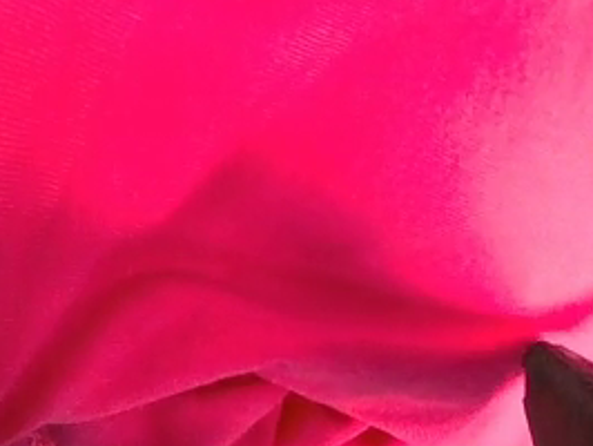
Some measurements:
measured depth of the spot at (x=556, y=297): 0.147 m
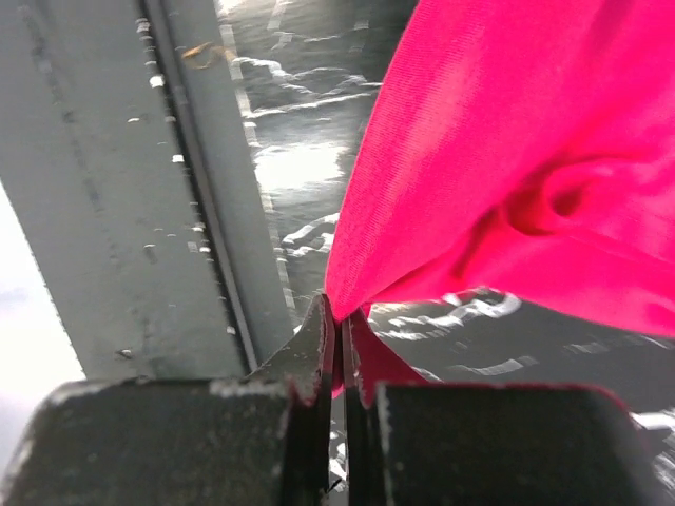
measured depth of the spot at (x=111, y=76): 0.228 m
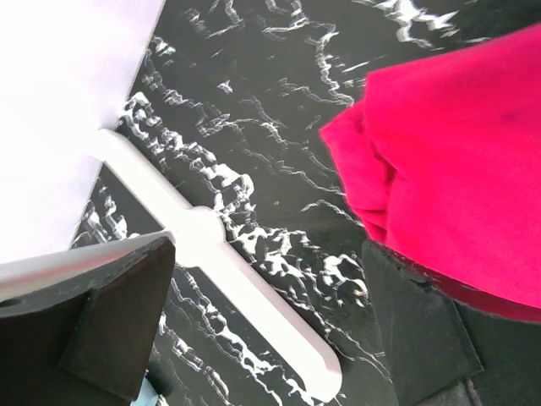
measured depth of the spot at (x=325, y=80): 0.265 m
